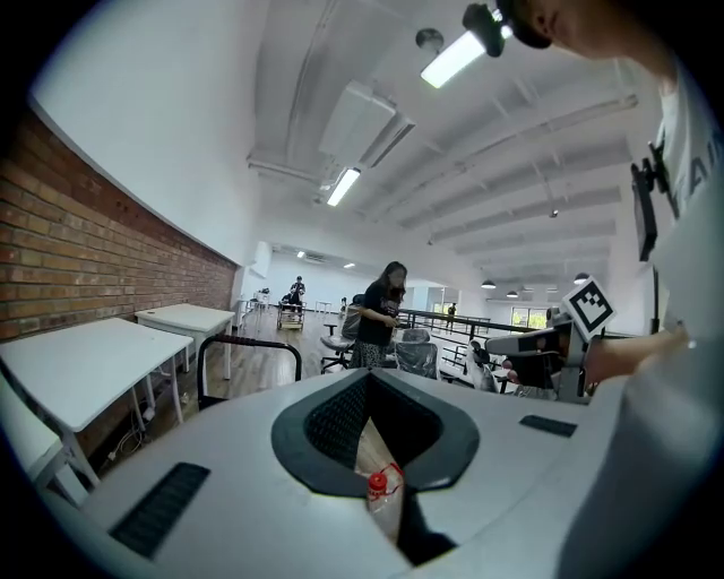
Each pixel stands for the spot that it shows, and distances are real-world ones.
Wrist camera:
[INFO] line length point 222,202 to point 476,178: 399 cm
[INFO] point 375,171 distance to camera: 278 cm
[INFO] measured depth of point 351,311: 274 cm
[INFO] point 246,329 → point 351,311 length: 265 cm
